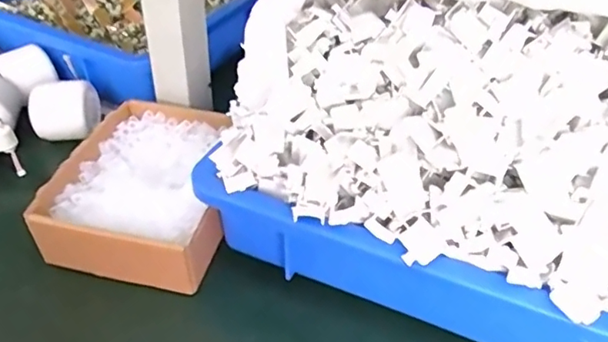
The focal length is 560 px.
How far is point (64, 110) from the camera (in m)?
0.540
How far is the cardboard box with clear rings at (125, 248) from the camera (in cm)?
48.1
